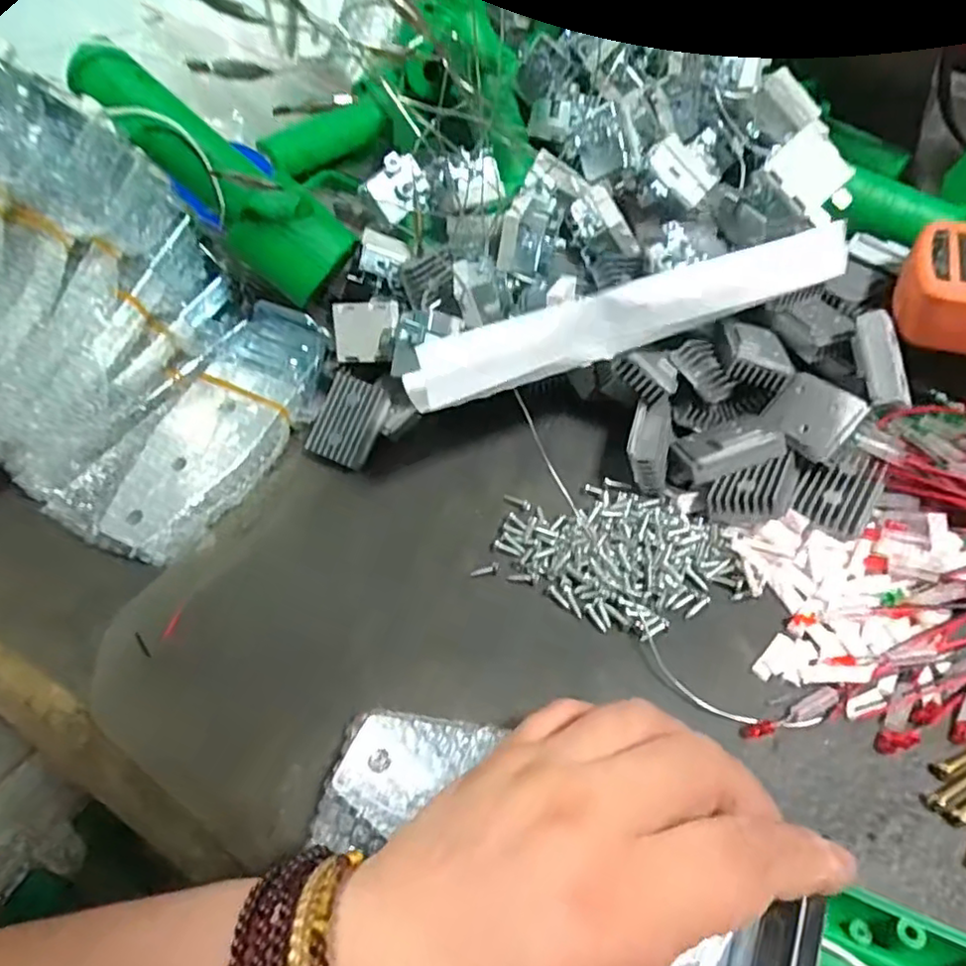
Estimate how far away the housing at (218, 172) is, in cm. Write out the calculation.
Opposite edges: (81, 44), (329, 279)
Physical size ≈ 17.7 cm
Size in pixels = √((329 − 81)² + (279 − 44)²) = 342 px
Focal length ≈ 650 px
Depth = focal length × physical size / size in pixels = 650 × 17.7 / 342 = 33.6 cm
